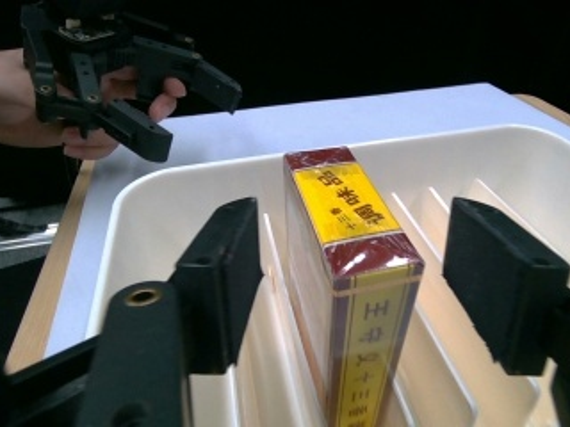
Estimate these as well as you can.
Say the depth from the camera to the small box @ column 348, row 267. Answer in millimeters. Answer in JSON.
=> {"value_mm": 92}
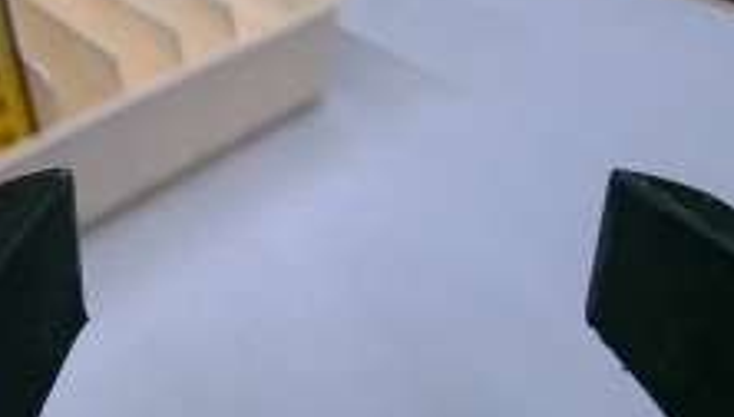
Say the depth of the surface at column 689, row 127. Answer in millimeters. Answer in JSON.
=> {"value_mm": 328}
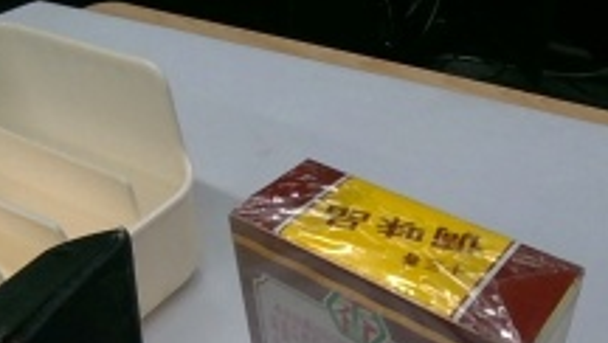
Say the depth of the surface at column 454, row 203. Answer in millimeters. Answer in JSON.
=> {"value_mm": 313}
